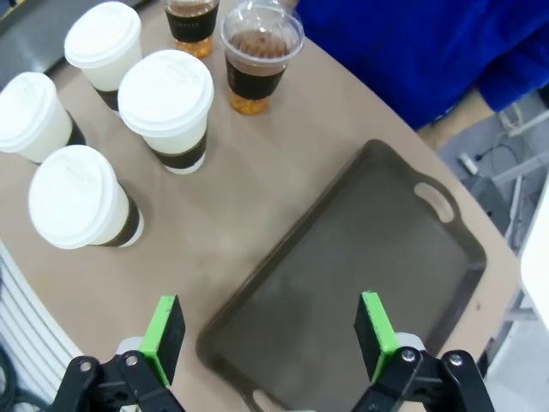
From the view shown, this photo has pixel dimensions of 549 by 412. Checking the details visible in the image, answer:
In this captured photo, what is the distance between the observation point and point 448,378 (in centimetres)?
7.9

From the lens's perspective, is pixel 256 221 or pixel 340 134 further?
pixel 340 134

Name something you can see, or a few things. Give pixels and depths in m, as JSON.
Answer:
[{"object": "cups", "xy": [165, 107], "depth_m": 0.241}]

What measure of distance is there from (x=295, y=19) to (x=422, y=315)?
42.9 cm

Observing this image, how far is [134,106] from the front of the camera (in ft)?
0.780

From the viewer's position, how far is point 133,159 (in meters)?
0.394

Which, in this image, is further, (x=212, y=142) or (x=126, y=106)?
(x=212, y=142)

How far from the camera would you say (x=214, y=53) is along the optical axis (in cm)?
44.7

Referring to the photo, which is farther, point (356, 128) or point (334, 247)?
point (356, 128)

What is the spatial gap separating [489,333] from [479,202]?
0.847 meters

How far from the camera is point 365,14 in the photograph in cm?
40.1

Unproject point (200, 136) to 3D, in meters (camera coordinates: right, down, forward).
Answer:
(-0.078, -0.081, 0.312)

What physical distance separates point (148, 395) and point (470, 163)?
1.991 metres

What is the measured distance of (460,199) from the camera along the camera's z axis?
46.9 cm

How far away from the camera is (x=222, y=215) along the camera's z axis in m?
0.400

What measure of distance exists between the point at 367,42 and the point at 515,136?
218.0cm

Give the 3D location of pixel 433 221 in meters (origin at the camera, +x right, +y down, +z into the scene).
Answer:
(0.249, 0.010, 0.448)

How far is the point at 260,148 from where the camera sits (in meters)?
0.427
